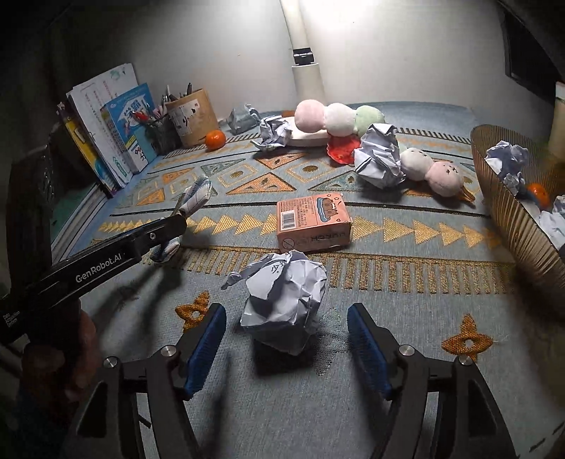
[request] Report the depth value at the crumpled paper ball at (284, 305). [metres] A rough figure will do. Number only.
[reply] 0.10
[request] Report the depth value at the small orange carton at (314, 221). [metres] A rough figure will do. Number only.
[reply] 0.16
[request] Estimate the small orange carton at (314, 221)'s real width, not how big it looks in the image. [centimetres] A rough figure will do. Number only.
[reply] 6
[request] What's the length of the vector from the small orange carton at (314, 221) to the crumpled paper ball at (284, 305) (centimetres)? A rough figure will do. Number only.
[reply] 8
